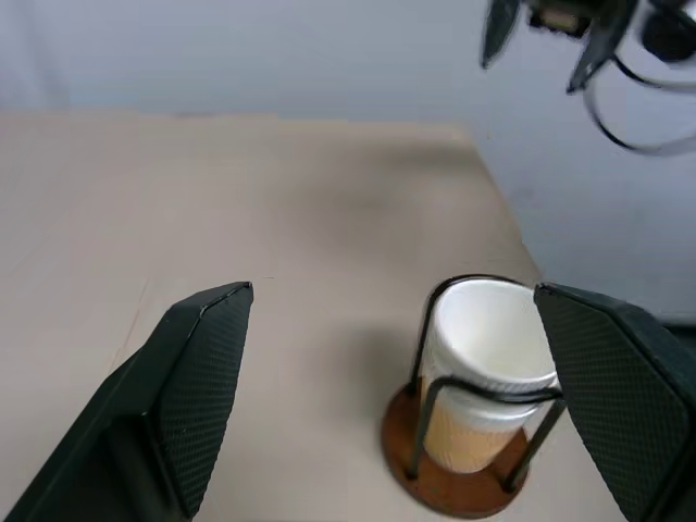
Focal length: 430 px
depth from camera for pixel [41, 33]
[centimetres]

about 81.7 centimetres

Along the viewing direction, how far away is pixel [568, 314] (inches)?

about 3.5 inches

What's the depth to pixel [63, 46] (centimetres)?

about 82.8 centimetres

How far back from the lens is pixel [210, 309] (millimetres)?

about 76 millimetres

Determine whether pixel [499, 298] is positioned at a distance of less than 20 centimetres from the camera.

no

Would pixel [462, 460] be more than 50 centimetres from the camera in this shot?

no

